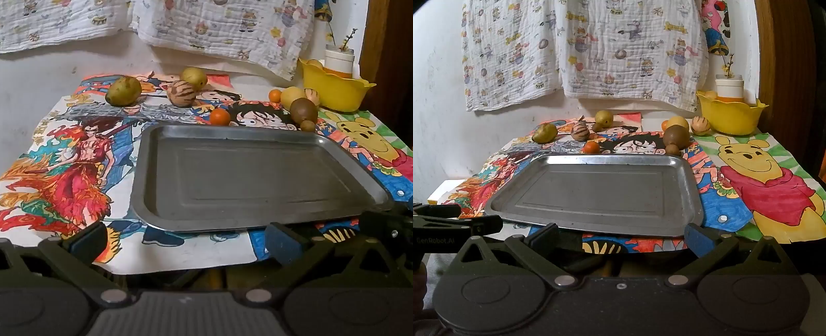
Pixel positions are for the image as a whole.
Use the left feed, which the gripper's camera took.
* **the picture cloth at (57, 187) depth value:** 232 millimetres
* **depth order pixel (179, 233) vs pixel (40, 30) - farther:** Pixel (40, 30)
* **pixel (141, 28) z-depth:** 466 millimetres
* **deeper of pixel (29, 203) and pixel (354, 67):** Pixel (354, 67)
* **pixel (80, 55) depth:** 518 millimetres
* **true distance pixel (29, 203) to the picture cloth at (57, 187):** 50 millimetres
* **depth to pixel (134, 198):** 208 millimetres
